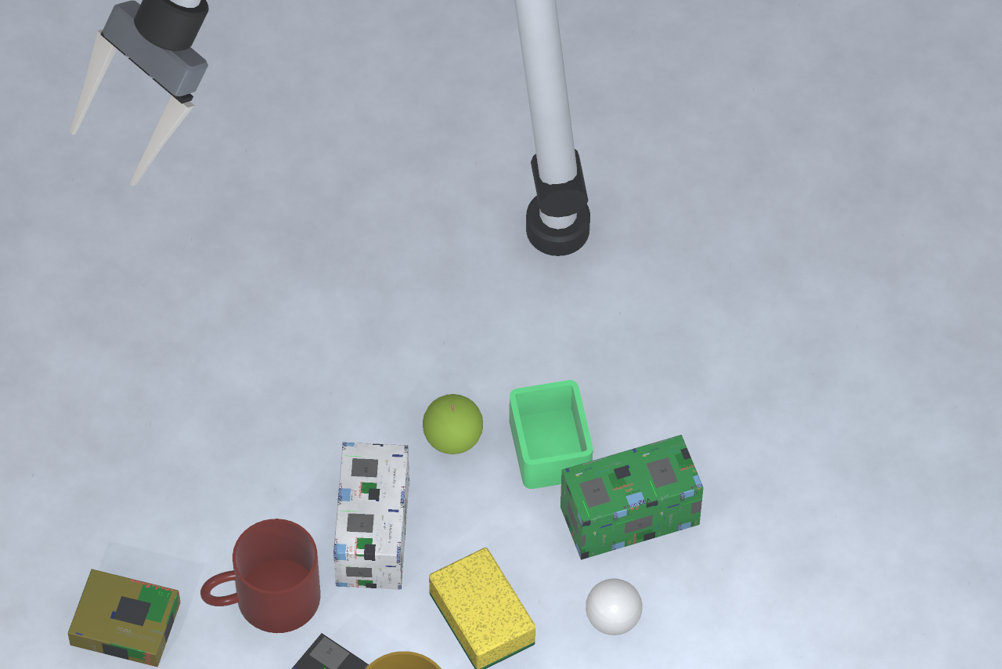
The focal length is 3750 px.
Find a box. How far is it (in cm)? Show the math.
Position in the image: (124, 617)
Endpoints: (77, 606), (171, 629)
Span in pixels = sqrt((171 - 77)^2 + (629 - 606)^2) = 97 px
Actual span ≈ 9.7 cm
Distance from the camera = focal length * actual span / span in pixels = 3750 * 9.7 / 97 = 375.0 cm
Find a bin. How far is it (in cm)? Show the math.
Position in the image: (549, 432)
Endpoints: (540, 385), (561, 480)
Span in pixels = sqrt((561 - 540)^2 + (480 - 385)^2) = 97 px
Actual span ≈ 10.2 cm
Distance from the camera = focal length * actual span / span in pixels = 3750 * 10.2 / 97 = 394.3 cm
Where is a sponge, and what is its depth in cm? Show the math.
Position in the image: (482, 609)
Endpoints: (453, 562), (510, 656)
Span in pixels = sqrt((510 - 453)^2 + (656 - 562)^2) = 110 px
Actual span ≈ 11.0 cm
Distance from the camera = focal length * actual span / span in pixels = 3750 * 11.0 / 110 = 375.0 cm
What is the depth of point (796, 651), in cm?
375.6
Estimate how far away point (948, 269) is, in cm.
399.1
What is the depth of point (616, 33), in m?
4.149
